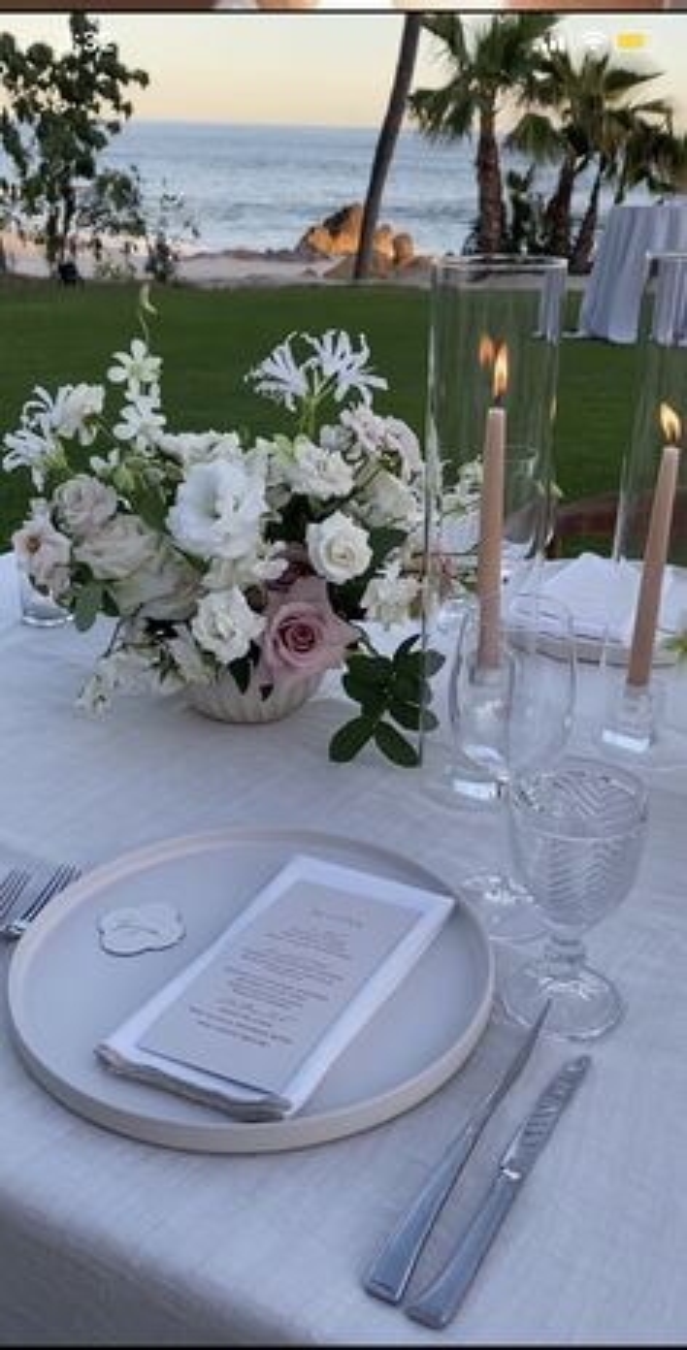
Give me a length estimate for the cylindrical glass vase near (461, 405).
1.2 feet

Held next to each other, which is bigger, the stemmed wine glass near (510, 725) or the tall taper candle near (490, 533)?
the stemmed wine glass

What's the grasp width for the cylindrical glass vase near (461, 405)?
0.3 feet

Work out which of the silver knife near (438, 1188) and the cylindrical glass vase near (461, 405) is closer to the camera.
the silver knife

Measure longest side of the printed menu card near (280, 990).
0.6 feet

